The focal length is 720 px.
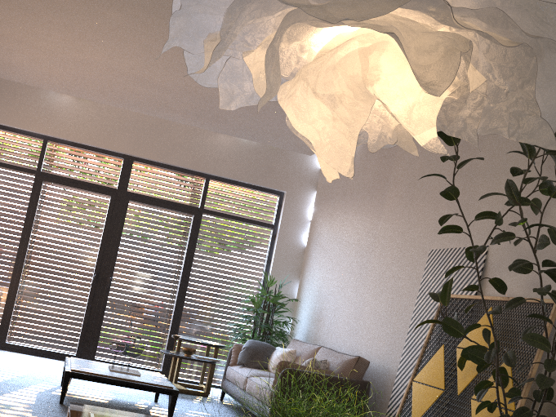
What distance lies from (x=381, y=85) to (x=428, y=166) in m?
5.84

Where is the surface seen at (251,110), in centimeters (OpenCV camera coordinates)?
(-32, -114, 847)

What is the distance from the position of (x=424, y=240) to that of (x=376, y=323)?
1.12 meters

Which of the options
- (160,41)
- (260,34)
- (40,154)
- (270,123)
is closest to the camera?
(260,34)

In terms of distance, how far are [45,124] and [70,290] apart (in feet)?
7.44

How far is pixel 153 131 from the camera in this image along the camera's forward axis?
32.6 feet

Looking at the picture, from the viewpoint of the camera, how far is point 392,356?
707cm

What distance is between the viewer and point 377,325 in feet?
24.8

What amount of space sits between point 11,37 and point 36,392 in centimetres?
363

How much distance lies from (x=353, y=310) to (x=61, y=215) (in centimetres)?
419

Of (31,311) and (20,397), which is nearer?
(20,397)

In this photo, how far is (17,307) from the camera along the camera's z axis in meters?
9.38

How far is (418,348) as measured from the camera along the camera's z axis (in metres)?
6.41

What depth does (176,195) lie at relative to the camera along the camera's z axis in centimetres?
1013

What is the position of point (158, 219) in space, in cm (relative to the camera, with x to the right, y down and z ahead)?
(-167, 15, 1003)

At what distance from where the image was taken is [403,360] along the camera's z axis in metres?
6.59

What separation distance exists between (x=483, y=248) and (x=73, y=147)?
666 centimetres

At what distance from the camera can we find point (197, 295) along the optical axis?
10073 millimetres

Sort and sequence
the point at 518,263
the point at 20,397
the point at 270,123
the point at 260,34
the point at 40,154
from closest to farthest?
the point at 260,34 < the point at 518,263 < the point at 20,397 < the point at 270,123 < the point at 40,154

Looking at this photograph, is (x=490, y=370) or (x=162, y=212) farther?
(x=162, y=212)

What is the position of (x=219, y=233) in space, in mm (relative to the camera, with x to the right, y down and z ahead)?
(-838, 361, 10248)

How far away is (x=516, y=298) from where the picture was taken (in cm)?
447
